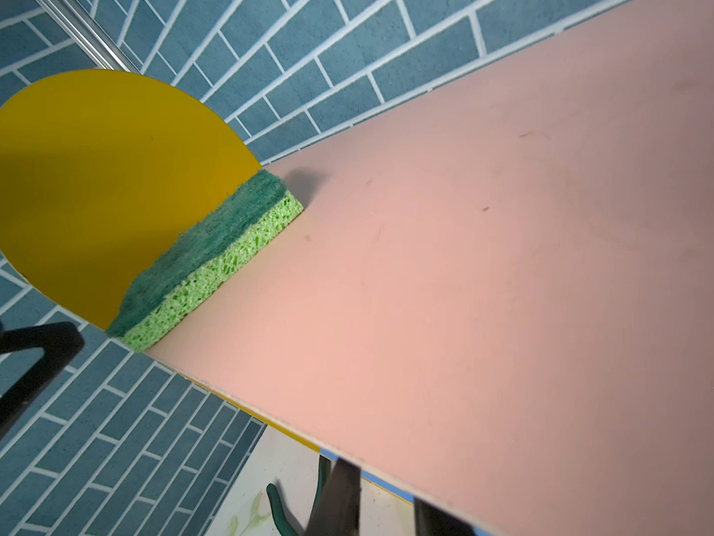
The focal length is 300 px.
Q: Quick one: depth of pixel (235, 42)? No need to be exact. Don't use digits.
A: forty-two centimetres
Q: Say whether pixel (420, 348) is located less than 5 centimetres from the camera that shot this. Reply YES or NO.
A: NO
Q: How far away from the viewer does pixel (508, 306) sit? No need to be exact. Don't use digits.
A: seven centimetres
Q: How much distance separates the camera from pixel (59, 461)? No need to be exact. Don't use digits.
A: fifty-one centimetres
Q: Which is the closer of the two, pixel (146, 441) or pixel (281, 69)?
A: pixel (281, 69)
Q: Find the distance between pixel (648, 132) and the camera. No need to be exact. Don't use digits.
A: eight centimetres
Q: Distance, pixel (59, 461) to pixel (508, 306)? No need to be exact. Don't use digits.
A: seventy-three centimetres
